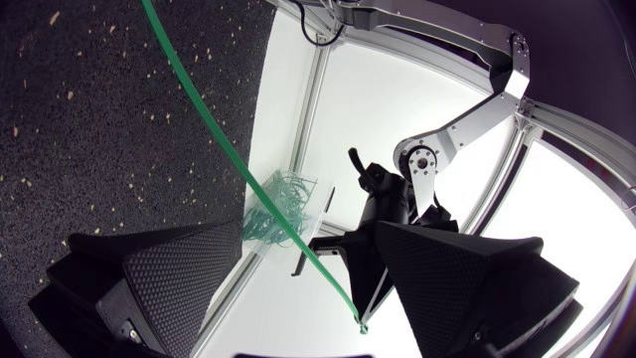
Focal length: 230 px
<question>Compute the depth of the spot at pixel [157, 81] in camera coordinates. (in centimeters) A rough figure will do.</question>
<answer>About 17 centimeters.</answer>
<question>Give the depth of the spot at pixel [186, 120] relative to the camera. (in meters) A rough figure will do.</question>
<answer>Maybe 0.23 meters.</answer>
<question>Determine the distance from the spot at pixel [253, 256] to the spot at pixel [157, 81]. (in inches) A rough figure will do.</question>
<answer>I get 25 inches.</answer>
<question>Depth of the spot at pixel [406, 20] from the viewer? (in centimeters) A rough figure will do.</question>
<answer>Somewhere near 24 centimeters.</answer>
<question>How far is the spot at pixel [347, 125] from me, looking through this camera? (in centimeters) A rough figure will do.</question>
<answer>75 centimeters, roughly.</answer>
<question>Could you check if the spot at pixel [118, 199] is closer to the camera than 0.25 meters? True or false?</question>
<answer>true</answer>
